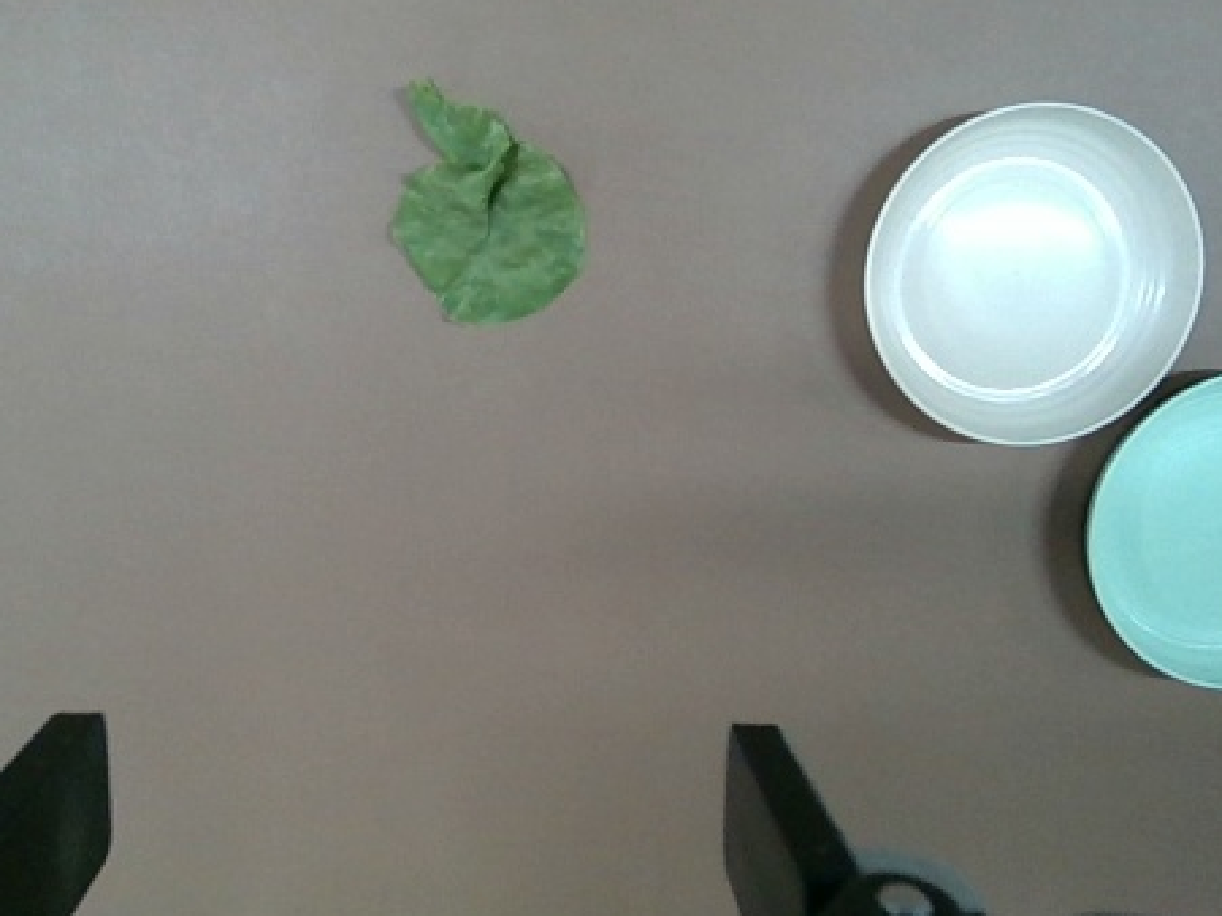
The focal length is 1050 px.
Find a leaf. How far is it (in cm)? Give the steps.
Location: (491, 218)
Edge pixels: (478, 321), (504, 122)
Apparent span = √((504 - 478)² + (321 - 122)²) = 201 px
Real span ≈ 11.6 cm
Distance from the camera = focal length · real span / apparent span = 1050 · 11.6 / 201 = 60.6 cm
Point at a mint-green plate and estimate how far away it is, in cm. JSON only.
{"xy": [1215, 535], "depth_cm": 64.0}
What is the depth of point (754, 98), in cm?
61.1
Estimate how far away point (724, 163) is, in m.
0.616
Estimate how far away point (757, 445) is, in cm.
63.7
